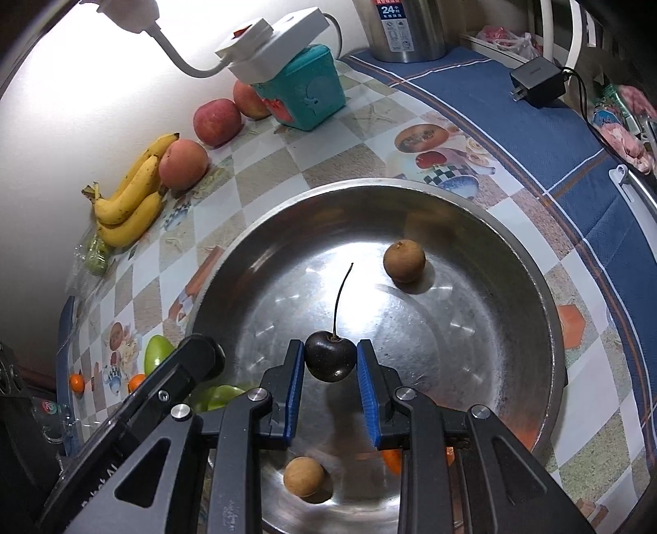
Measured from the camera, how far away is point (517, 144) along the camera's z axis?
6.07 inches

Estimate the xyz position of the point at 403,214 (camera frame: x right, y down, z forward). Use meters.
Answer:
(0.048, -0.043, 0.151)

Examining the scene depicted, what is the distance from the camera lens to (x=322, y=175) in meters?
0.21

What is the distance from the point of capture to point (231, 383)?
0.546 ft

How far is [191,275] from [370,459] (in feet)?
0.74

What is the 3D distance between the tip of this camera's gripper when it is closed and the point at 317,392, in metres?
0.04

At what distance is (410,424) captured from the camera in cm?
6.4

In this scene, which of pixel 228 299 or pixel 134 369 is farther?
pixel 134 369

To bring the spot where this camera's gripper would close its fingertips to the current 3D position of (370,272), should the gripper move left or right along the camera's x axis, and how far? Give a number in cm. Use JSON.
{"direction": "right", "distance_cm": 2.8}

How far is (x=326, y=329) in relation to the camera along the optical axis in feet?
0.53

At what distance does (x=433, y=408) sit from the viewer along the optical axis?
0.07 m

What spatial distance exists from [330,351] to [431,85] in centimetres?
31.2

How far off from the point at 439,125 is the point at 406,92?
3.16 inches

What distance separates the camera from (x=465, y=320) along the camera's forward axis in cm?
13.2

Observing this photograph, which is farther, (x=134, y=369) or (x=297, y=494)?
(x=134, y=369)

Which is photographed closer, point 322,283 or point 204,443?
point 204,443

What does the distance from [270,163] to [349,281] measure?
16.6cm

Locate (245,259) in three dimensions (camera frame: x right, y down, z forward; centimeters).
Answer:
(-5.9, -1.7, 17.6)

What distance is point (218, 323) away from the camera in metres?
0.17

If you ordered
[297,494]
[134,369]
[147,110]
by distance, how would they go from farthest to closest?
[147,110] > [134,369] > [297,494]

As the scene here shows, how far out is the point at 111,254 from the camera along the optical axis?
353mm

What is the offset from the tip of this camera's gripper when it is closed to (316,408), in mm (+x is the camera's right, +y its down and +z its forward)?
(-8, 44, 17)

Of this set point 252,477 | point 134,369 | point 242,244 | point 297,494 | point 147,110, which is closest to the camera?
point 252,477

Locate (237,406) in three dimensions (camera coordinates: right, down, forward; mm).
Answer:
(-29, 40, 70)

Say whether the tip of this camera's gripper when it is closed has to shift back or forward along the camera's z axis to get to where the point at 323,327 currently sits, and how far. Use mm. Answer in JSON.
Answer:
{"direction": "forward", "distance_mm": 35}

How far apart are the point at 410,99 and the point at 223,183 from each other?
0.771ft

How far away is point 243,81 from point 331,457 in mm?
323
